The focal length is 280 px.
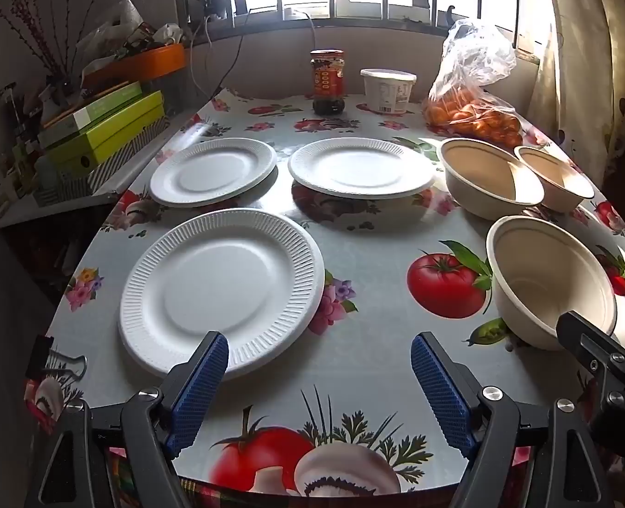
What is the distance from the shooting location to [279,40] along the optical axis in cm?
60.0

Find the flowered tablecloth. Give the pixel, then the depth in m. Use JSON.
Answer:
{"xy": [365, 246], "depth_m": 0.244}

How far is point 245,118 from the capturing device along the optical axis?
0.545 metres

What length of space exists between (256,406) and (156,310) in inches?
4.58

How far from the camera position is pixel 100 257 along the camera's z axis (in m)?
0.256

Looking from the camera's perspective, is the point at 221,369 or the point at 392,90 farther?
the point at 392,90

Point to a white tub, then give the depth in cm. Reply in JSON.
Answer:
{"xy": [387, 89], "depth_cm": 48.4}

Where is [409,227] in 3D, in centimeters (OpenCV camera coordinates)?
(9.3, -2.6, 26.0)

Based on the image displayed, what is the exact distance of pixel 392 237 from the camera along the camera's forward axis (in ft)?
0.825

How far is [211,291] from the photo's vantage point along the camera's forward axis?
21.7 centimetres

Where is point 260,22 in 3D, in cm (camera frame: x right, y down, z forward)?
(-14.4, -62.9, 56.9)

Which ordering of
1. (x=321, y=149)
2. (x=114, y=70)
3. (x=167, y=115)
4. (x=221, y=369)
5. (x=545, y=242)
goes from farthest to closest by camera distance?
(x=167, y=115), (x=114, y=70), (x=321, y=149), (x=545, y=242), (x=221, y=369)

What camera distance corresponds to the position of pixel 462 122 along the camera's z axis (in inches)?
17.21

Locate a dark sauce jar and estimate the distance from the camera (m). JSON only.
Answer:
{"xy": [328, 83], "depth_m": 0.478}

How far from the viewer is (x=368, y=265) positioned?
22.7 cm

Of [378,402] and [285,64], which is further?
[285,64]

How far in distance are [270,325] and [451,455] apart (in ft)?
0.475

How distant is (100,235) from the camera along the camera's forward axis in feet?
0.896

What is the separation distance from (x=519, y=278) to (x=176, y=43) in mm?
864

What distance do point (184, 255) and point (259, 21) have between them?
71.0 cm

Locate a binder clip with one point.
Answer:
(58, 361)
